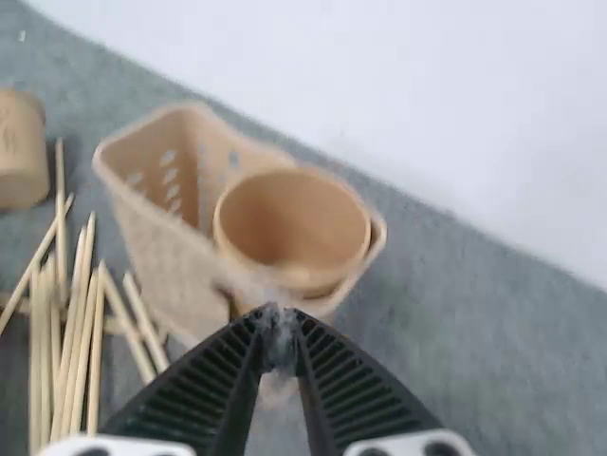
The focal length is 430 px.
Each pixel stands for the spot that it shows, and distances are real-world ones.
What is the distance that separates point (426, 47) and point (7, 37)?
1.832 ft

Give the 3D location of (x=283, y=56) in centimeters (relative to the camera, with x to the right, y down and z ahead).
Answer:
(-3.3, -19.7, 49.1)

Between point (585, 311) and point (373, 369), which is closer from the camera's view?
point (373, 369)

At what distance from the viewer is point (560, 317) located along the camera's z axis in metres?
0.44

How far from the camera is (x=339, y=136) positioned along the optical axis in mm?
529

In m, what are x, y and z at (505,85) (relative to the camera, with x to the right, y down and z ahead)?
(0.185, -0.137, 0.412)

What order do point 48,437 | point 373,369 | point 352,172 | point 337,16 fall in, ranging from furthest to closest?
point 352,172
point 337,16
point 48,437
point 373,369

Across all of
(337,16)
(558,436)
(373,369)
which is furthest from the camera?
(337,16)

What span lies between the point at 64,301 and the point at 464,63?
42.0 centimetres

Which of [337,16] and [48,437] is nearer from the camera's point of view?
[48,437]

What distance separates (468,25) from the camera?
1.277 feet

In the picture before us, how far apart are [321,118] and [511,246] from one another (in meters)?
0.27

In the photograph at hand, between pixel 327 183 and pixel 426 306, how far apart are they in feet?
0.68

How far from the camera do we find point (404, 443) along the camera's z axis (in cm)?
7.6

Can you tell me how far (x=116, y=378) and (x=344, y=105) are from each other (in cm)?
36.2

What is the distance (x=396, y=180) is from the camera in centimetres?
53.0

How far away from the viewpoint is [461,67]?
1.372ft

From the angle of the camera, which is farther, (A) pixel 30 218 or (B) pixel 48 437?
(A) pixel 30 218

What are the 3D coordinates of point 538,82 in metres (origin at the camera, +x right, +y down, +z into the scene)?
(0.209, -0.136, 0.397)

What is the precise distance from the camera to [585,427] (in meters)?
0.37

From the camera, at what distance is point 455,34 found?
0.40 meters

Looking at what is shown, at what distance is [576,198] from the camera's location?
0.45 metres

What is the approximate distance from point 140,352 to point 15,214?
196 millimetres
